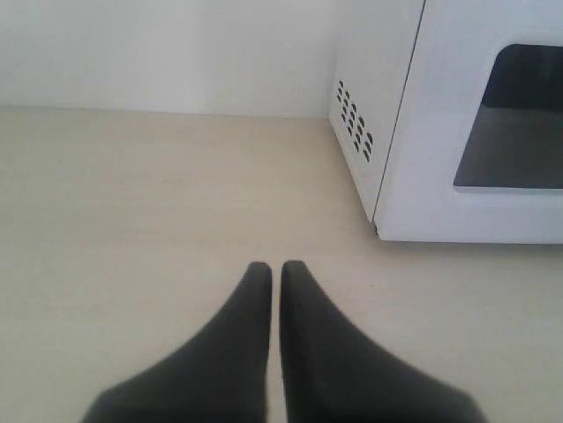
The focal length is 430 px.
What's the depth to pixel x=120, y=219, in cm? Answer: Looks like 43.7 centimetres.
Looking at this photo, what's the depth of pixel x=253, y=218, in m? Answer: Somewhere near 0.451 metres.
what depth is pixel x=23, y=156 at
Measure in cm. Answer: The camera is 52.0 centimetres from pixel x=23, y=156.
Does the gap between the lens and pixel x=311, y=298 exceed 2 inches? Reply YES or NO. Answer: YES
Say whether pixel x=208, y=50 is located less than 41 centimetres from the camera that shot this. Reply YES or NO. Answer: NO
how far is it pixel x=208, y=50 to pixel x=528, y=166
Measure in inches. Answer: roughly 15.9 inches
